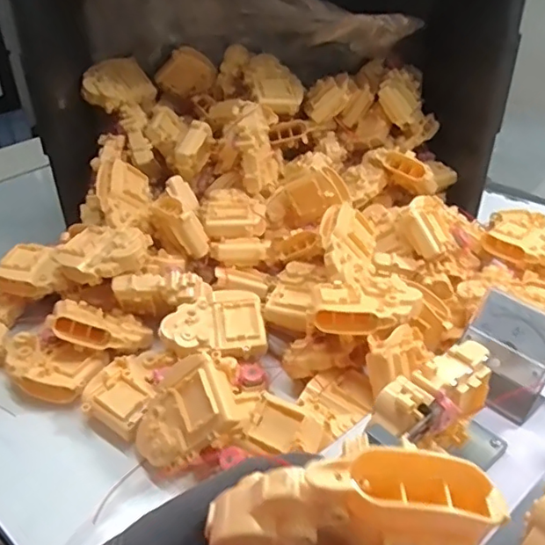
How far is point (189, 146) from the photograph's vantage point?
648 millimetres

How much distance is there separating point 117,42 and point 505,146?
74.5 centimetres

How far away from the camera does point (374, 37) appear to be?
2.343 ft

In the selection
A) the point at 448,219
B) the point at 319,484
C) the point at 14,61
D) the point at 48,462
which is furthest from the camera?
the point at 14,61

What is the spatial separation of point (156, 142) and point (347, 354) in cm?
36.9

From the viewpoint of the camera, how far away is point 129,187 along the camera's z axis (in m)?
0.611

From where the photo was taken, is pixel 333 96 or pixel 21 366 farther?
pixel 333 96

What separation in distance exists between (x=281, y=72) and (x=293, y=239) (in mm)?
278

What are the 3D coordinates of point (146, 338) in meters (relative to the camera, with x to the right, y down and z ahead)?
(-0.127, 0.067, 0.555)

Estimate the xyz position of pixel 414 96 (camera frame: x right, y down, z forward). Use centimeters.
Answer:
(18.5, -22.9, 72.9)

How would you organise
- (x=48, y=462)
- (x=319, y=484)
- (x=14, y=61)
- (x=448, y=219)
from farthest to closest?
(x=14, y=61) → (x=448, y=219) → (x=48, y=462) → (x=319, y=484)

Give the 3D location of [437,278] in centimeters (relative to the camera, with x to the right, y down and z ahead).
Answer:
(17.2, 0.6, 58.5)

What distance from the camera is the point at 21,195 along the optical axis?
2.767 feet

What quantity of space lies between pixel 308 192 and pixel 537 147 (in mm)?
680

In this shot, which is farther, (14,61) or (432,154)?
(14,61)

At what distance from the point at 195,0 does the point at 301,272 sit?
1.217 ft

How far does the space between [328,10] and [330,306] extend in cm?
39.7

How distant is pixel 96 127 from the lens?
73.3 cm

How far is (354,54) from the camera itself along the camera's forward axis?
767 millimetres

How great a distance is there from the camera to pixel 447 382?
0.338m

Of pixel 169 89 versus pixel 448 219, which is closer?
pixel 448 219

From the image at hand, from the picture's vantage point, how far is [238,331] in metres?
0.519

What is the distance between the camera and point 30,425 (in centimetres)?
48.6
